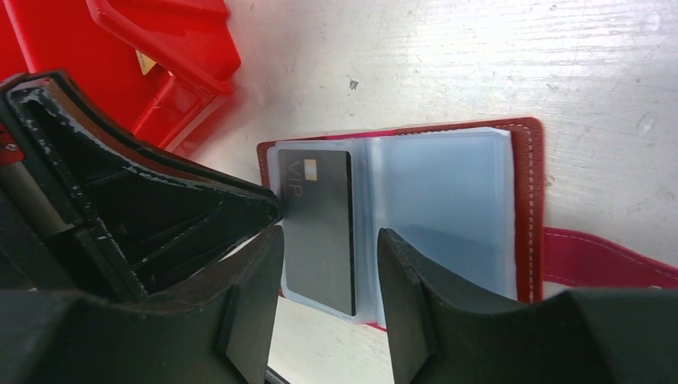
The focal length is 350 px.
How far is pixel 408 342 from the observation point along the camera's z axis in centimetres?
8.3

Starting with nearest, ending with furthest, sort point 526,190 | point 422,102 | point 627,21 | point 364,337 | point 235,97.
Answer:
point 627,21 → point 526,190 → point 422,102 → point 364,337 → point 235,97

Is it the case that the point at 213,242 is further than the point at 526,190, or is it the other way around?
the point at 213,242

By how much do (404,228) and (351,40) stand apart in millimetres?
92

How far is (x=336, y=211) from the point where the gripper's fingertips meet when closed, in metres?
0.03

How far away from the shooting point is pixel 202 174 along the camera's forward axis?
0.18 m

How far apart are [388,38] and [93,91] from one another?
218 millimetres

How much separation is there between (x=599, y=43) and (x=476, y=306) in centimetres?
9.9

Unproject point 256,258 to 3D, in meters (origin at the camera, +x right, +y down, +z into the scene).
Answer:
(-0.024, 0.020, 0.103)

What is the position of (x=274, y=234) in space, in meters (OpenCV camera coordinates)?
(-0.023, 0.016, 0.129)

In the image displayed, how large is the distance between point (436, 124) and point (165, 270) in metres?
0.14

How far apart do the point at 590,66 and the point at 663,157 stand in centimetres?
3.5

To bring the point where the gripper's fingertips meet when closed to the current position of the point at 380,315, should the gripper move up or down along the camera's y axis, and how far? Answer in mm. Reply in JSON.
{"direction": "down", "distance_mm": 47}

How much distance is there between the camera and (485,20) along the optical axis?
128mm

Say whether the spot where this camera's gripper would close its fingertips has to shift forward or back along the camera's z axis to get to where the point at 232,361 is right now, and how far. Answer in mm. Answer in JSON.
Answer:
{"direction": "back", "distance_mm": 78}

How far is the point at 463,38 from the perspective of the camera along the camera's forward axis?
134 mm

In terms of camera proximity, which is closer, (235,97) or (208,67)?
(208,67)

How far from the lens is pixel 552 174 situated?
0.12 metres

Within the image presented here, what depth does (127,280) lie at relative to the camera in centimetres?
14.6

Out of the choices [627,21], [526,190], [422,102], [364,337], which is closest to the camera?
[627,21]

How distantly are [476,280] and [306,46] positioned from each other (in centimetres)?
14.1

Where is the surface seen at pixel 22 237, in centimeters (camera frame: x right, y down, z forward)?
(-10.5, 1.5, 11.5)

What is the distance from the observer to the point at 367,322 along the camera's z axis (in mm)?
188

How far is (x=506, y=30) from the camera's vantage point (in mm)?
124

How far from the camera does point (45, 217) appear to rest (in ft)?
0.39

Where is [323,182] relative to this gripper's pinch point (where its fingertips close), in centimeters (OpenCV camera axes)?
(-0.4, -2.3, 2.7)

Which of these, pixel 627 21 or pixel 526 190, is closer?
pixel 627 21
